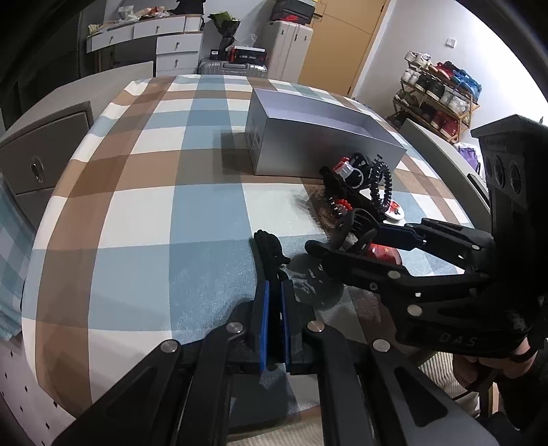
**Question:** Where along the depth axis is the checked tablecloth near x=144, y=206, counting from the camera?
Options: 0.104 m | 0.071 m | 0.227 m | 0.154 m
**Answer:** 0.154 m

**Question:** I need the depth offset of the silver box near x=319, y=137 relative to point x=438, y=290, please.
Options: 0.192 m | 0.102 m
**Answer:** 0.102 m

**Question:** distance from camera to point x=120, y=322?
Options: 0.099 m | 0.208 m
**Answer:** 0.099 m

**Question:** Tell me the distance from the viewpoint to point x=252, y=406.
Options: 0.049 m | 0.090 m | 0.166 m
**Answer:** 0.090 m

